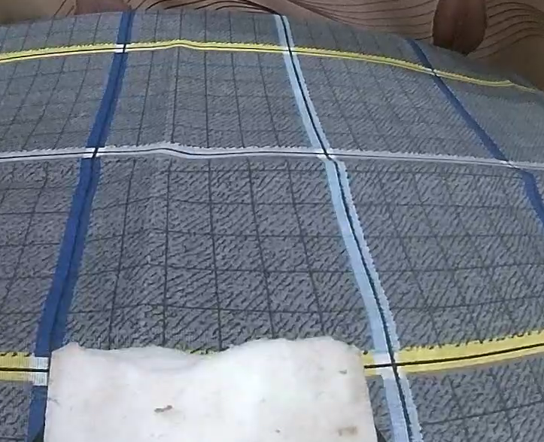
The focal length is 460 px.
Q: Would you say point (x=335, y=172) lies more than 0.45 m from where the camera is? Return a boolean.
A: False
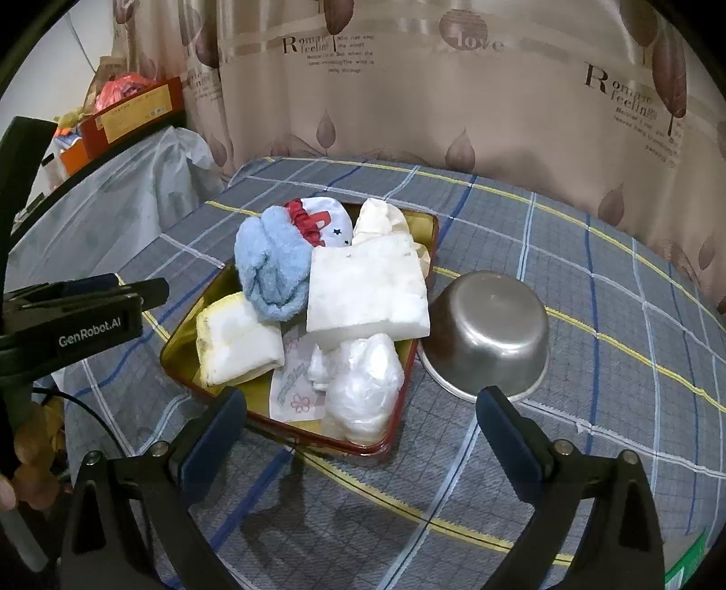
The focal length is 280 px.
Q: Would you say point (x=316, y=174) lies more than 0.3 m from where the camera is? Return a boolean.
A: True
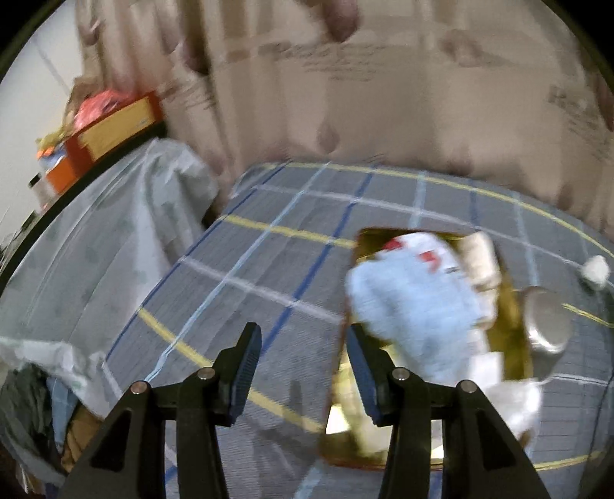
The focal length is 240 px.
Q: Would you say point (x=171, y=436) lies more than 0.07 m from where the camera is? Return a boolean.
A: True
